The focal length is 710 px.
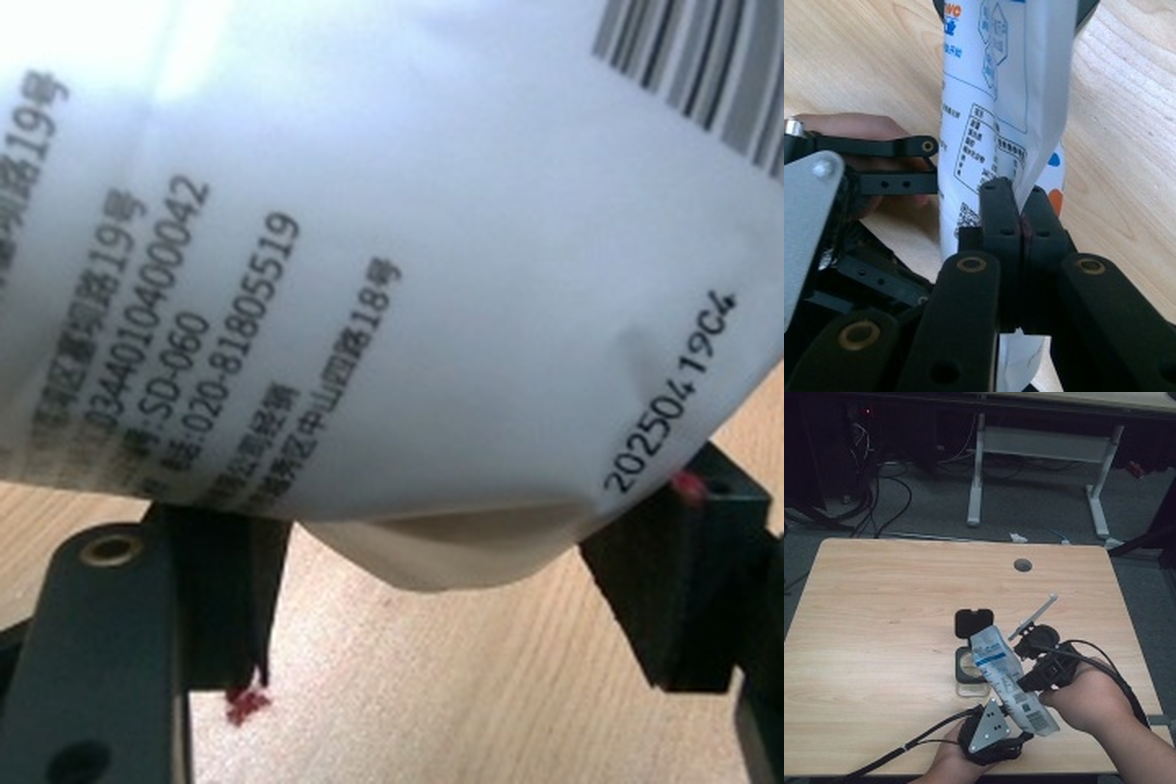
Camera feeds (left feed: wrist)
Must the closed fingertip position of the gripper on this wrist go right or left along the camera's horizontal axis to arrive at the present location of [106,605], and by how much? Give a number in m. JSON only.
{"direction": "left", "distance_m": 0.029}

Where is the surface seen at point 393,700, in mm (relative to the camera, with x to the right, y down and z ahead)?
(0, 66, 151)

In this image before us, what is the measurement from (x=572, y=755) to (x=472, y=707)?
0.02m

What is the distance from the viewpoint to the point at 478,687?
0.15m

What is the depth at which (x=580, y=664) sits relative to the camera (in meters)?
0.16

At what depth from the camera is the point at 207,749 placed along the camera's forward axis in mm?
142

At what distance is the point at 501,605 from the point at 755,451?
103mm

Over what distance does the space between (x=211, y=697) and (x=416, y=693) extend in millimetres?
44

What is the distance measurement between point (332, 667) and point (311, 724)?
0.53 inches

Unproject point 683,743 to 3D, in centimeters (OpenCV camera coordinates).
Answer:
(5.9, 7.1, 14.6)

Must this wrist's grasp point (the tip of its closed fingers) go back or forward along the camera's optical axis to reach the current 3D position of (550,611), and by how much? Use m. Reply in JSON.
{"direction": "forward", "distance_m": 0.057}

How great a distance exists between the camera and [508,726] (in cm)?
14.8

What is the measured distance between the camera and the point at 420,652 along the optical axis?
16.1cm

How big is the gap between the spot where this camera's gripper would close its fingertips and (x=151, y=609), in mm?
62

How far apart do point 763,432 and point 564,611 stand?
4.05 inches

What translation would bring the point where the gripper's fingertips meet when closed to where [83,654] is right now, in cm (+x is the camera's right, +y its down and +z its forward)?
(-2.9, 1.3, -6.1)

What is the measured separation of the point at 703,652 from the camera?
0.08 meters

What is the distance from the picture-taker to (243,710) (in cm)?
14.9

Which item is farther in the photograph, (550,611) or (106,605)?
(550,611)

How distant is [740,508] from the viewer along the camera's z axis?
0.241 feet

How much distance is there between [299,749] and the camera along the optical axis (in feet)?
0.47

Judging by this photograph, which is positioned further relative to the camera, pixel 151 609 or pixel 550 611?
pixel 550 611

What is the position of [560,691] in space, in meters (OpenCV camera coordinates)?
(0.036, 0.065, 0.154)

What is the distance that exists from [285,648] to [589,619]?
0.235 ft
